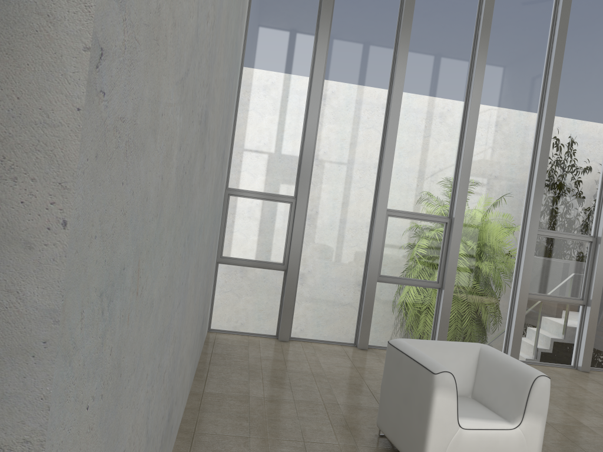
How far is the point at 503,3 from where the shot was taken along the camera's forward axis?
6.04m

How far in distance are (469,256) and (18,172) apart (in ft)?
19.4

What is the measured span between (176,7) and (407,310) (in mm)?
5214

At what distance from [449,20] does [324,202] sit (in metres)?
2.52

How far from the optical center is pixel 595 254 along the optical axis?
6.26 m

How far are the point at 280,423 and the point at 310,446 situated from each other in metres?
0.36

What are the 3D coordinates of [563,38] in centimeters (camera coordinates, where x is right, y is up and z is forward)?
(302, 216, 602)

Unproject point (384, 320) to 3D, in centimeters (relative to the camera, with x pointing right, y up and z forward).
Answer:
(97, -110, 609)

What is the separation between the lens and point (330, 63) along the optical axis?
19.3 ft

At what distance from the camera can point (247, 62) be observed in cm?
577

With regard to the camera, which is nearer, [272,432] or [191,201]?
[191,201]

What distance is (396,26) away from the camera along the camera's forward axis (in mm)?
5924

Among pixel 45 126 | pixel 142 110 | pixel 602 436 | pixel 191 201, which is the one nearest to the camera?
pixel 45 126

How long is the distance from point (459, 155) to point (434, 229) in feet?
2.97

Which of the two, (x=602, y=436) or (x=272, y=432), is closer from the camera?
(x=272, y=432)

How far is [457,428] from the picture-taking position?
3028 mm

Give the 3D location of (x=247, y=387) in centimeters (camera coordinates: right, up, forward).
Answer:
(-44, -132, 428)

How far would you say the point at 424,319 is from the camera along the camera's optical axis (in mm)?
6140

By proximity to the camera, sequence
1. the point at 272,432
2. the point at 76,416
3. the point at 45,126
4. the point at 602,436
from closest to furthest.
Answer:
the point at 45,126
the point at 76,416
the point at 272,432
the point at 602,436

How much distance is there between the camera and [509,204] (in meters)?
6.17

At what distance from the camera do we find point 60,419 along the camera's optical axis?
0.83 metres

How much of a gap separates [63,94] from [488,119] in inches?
236
